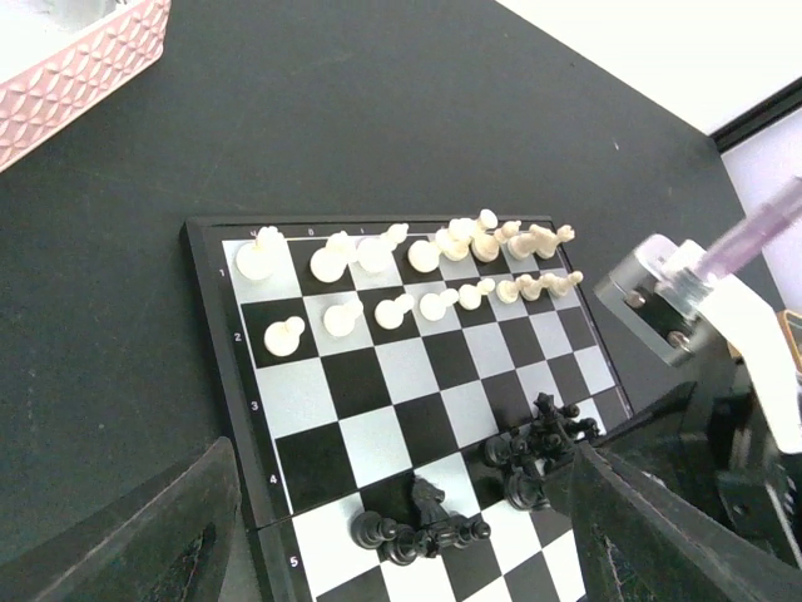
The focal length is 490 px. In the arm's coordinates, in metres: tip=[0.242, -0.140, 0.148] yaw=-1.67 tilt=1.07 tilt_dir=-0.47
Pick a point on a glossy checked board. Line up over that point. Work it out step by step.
Glossy checked board: at (371, 408)
Where the gripper would land: (218, 525)
Gap right in the image ≈ 0.059 m
Gap up in the image ≈ 0.055 m
Image right, in the arm's axes = (cos(yaw), sin(yaw)) = (cos(-1.67), sin(-1.67)) = (-0.099, -0.995)
Image up, in the arm's axes = (-sin(yaw), cos(yaw)) = (0.995, -0.099)
Move = gap right * image right + gap up * image up = 0.059 * (-0.099, -0.995) + 0.055 * (0.995, -0.099) = (0.049, -0.064) m
Target = tip + move = (0.242, -0.140) + (0.049, -0.064) = (0.291, -0.204) m
Distance to move = sqrt(0.049^2 + (-0.064)^2) = 0.081 m
Already lined up (within 0.02 m)? 0.081 >= 0.02, so no
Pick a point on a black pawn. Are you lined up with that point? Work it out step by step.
Black pawn: at (371, 529)
Where the gripper would land: (218, 525)
Gap right in the image ≈ 0.055 m
Gap up in the image ≈ -0.001 m
Image right, in the arm's axes = (cos(yaw), sin(yaw)) = (cos(-1.67), sin(-1.67)) = (-0.099, -0.995)
Image up, in the arm's axes = (-sin(yaw), cos(yaw)) = (0.995, -0.099)
Move = gap right * image right + gap up * image up = 0.055 * (-0.099, -0.995) + (-0.001) * (0.995, -0.099) = (-0.006, -0.055) m
Target = tip + move = (0.242, -0.140) + (-0.006, -0.055) = (0.236, -0.195) m
Distance to move = sqrt((-0.006)^2 + (-0.055)^2) = 0.055 m
Lined up (within 0.02 m)? 0.055 >= 0.02, so no
